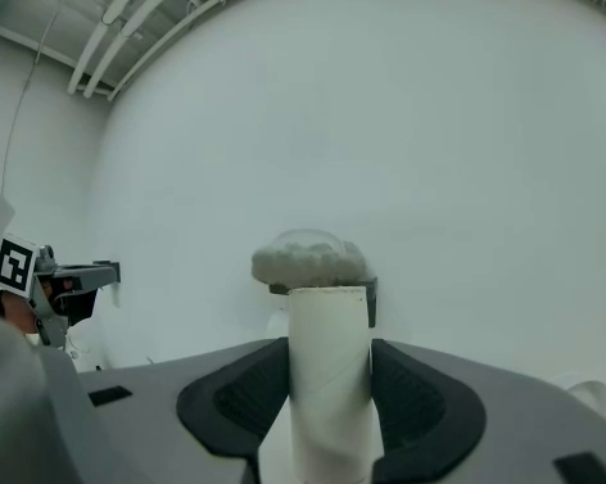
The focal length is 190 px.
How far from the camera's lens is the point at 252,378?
7.6 cm

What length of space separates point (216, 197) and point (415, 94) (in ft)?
1.71

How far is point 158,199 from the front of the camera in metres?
0.62

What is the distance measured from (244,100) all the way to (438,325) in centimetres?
70.7

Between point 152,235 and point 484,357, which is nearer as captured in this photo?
point 484,357

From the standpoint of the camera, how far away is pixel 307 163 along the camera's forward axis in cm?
38.6

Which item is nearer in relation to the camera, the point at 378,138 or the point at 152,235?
the point at 378,138

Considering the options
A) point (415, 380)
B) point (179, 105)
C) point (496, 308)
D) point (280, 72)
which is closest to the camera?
point (415, 380)

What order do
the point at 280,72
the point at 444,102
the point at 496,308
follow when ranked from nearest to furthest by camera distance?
the point at 496,308 → the point at 444,102 → the point at 280,72

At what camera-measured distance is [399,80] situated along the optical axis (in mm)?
310

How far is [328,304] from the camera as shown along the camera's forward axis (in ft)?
0.32

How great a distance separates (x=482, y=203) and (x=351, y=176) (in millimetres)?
248

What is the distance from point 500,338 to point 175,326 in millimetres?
862

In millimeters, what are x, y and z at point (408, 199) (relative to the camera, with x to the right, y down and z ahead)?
(186, -76, 307)

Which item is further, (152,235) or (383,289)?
(152,235)

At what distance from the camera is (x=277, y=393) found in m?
0.10

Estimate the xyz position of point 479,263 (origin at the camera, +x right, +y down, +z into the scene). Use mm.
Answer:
(303, 39, 254)

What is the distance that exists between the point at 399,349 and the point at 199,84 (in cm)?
93.5

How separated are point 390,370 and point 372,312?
271 millimetres

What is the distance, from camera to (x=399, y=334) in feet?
1.01

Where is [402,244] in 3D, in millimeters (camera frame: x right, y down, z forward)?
(173, 5, 311)

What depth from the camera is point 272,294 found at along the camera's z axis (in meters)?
0.42

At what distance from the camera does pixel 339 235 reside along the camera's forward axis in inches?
14.00
